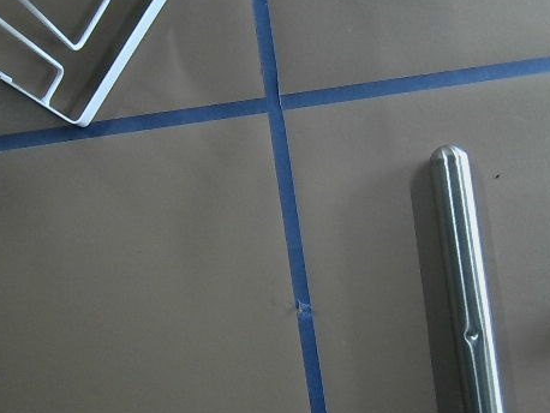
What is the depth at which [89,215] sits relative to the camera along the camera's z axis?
14.32 inches

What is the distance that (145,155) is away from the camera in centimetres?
36.4

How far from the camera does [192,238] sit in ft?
1.19

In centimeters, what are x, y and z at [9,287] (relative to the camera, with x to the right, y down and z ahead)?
(-17.1, 5.2, 36.3)

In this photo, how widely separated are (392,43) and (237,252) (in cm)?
16.7

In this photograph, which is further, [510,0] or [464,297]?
[510,0]

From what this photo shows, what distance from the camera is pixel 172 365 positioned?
358 mm

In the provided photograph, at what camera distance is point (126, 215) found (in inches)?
14.29

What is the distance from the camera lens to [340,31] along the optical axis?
1.193 feet

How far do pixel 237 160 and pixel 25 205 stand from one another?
13.9 cm

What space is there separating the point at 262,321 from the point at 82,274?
0.392 ft

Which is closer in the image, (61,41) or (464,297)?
(464,297)

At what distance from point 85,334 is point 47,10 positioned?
20.8cm

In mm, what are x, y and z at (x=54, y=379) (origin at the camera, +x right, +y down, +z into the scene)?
(-142, 112, 359)

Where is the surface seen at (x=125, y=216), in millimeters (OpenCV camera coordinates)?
(-96, 7, 363)

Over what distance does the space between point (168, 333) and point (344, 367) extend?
115 millimetres

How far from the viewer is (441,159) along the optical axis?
0.35 metres

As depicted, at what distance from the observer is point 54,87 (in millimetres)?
362

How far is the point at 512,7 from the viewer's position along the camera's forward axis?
1.185 ft

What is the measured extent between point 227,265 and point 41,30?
0.19 meters
